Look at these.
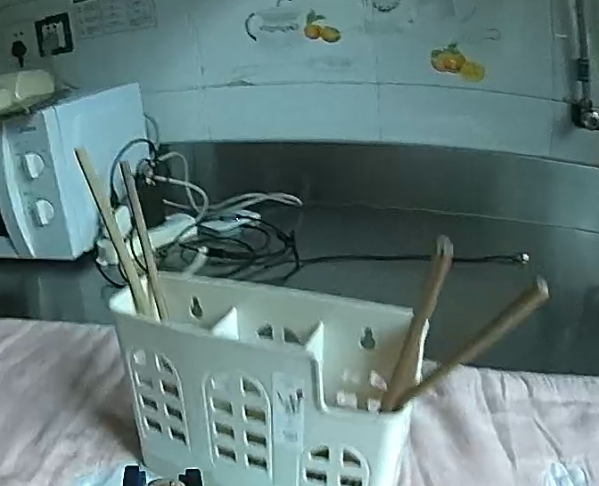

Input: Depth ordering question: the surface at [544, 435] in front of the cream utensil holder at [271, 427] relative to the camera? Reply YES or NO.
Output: NO
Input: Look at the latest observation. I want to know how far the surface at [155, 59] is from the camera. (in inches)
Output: Roughly 40.3 inches
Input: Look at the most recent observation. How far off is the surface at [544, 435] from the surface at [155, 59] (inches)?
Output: Roughly 36.7 inches
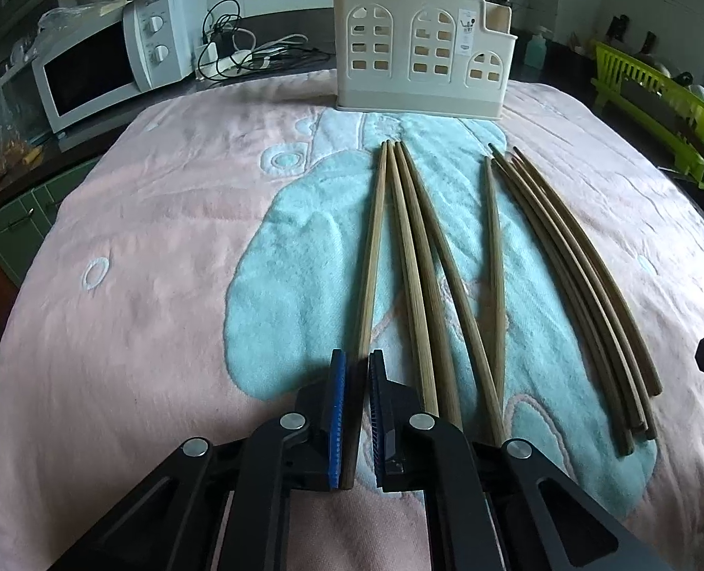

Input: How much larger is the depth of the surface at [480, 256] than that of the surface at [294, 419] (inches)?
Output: Roughly 3.5 inches
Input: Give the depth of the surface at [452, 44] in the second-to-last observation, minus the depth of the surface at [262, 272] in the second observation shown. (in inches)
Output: 30.0 inches
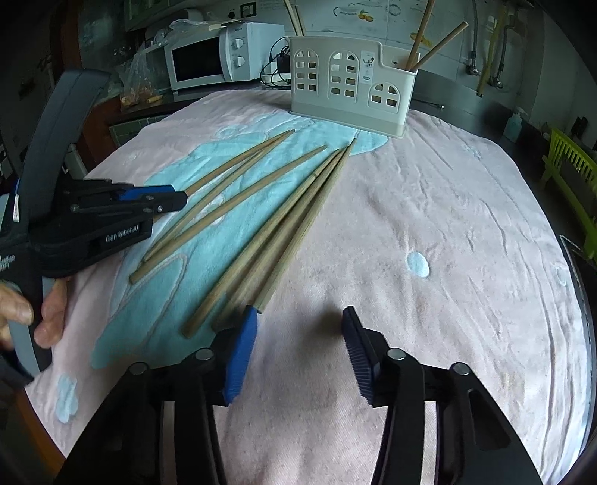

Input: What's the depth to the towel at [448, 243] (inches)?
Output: Roughly 6.3 inches
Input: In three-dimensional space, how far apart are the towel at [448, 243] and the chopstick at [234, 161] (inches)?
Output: Roughly 8.9 inches
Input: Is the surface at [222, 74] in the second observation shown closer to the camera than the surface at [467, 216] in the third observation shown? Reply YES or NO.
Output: NO
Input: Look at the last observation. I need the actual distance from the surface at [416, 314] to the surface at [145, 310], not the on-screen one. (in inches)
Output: Roughly 7.0 inches
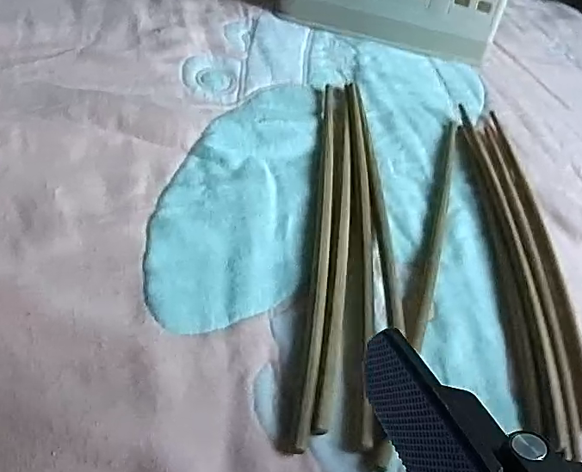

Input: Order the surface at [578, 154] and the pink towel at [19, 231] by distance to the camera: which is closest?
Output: The pink towel at [19, 231]
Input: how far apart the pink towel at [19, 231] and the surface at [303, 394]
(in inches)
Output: Roughly 5.7 inches
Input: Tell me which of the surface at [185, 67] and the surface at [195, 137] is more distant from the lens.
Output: The surface at [185, 67]
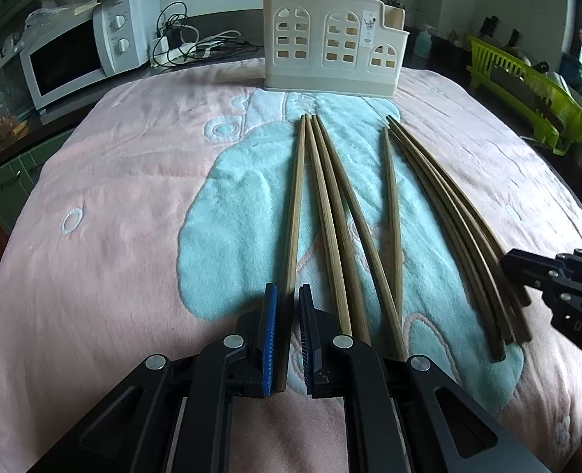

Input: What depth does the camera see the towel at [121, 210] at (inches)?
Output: Roughly 6.3 inches
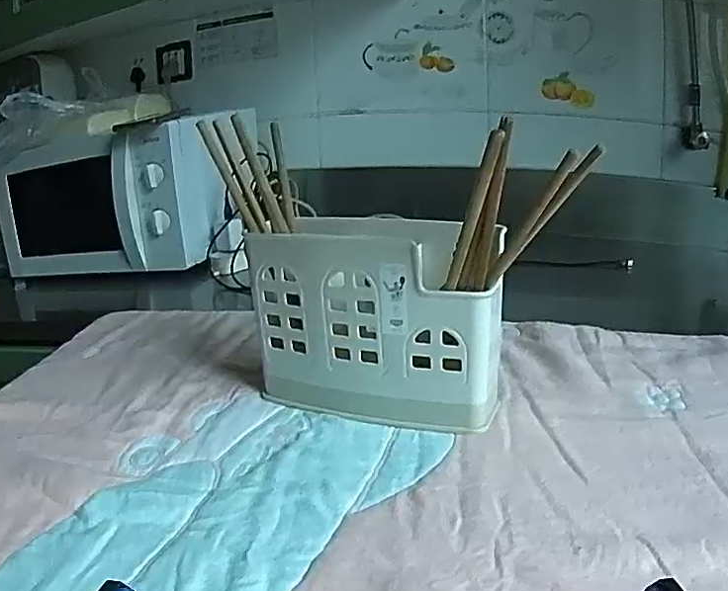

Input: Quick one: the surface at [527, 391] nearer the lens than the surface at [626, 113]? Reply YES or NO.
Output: YES
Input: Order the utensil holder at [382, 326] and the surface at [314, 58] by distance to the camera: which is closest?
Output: The utensil holder at [382, 326]
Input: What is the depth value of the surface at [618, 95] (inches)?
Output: Roughly 40.3 inches
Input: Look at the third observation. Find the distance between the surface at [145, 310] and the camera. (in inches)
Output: Roughly 5.1 inches
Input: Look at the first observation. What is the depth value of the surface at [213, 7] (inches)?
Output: Roughly 38.1 inches
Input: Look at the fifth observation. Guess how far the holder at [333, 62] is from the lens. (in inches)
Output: Roughly 10.4 inches
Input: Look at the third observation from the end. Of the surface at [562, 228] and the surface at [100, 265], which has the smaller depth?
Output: The surface at [100, 265]
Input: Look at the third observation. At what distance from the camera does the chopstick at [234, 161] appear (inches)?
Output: Roughly 9.1 inches
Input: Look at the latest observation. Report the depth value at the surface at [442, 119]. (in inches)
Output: Roughly 44.3 inches
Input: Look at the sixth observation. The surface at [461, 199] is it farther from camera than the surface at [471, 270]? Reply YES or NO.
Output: YES
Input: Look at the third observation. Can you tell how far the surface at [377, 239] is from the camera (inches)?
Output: Roughly 6.4 inches
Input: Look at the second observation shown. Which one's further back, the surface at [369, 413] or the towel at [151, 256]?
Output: The towel at [151, 256]
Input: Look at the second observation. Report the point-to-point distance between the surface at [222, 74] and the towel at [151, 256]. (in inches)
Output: Roughly 23.0 inches
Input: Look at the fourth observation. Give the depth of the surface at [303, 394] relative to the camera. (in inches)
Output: Roughly 7.9 inches
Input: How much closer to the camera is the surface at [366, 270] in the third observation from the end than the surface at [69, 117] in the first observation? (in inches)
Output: 20.1 inches
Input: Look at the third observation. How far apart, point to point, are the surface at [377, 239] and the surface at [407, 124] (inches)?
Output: Roughly 12.3 inches
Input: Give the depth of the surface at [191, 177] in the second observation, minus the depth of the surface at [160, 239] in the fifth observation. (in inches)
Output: 3.1 inches
